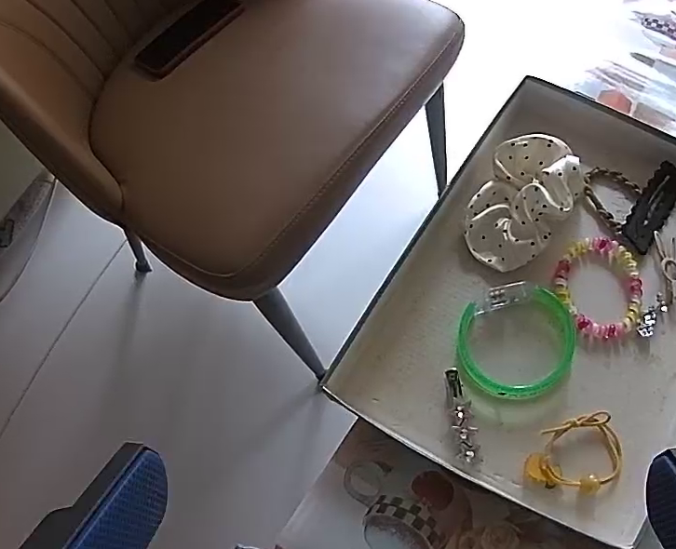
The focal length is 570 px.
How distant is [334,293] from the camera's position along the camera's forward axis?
103.4 centimetres

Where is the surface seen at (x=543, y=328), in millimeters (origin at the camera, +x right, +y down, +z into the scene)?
(134, 35, 357)

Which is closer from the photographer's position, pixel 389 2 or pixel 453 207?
pixel 453 207

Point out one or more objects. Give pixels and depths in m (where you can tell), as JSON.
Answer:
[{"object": "yellow hair tie", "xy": [579, 454]}, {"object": "white dotted scrunchie", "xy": [514, 203], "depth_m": 0.365}, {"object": "green bangle", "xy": [516, 347]}, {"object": "black hair clip", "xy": [654, 205], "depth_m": 0.373}, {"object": "brown chair", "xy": [289, 113], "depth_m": 0.646}]

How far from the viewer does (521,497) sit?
1.035 ft

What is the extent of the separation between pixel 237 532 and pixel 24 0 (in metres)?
0.864

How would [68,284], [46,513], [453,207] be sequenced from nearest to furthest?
1. [453,207]
2. [46,513]
3. [68,284]

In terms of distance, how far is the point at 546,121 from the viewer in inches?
16.85

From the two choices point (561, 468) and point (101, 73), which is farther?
point (101, 73)

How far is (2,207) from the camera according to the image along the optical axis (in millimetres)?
1107

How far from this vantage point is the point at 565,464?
1.043 ft

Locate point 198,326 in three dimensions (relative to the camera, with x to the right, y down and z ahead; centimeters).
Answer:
(-26.4, 9.6, 106.1)

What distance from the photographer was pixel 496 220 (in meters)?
0.380

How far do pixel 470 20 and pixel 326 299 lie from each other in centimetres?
81.0

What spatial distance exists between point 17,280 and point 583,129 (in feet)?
4.028

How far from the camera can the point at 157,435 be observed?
0.980m

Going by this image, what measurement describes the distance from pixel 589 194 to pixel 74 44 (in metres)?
0.696

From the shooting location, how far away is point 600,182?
398 mm
